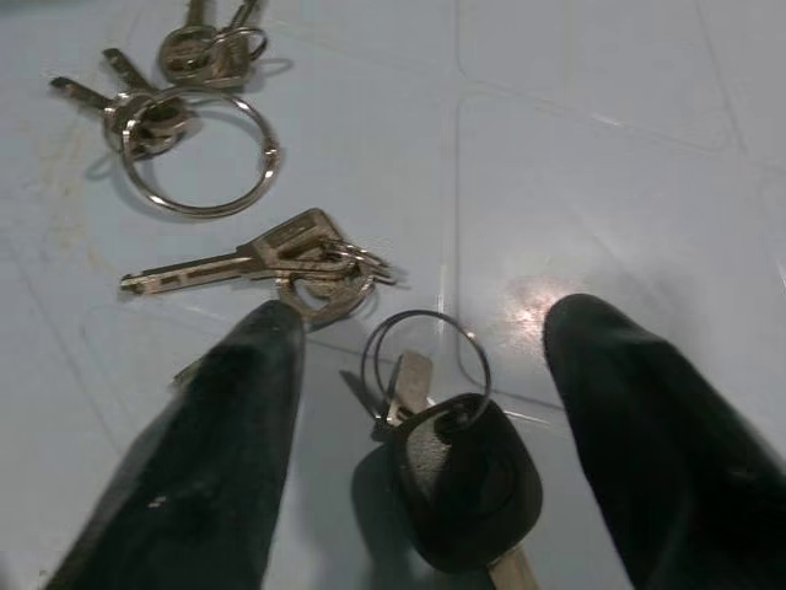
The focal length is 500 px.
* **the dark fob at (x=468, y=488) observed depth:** 99 mm
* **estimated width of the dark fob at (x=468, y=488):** 28 mm
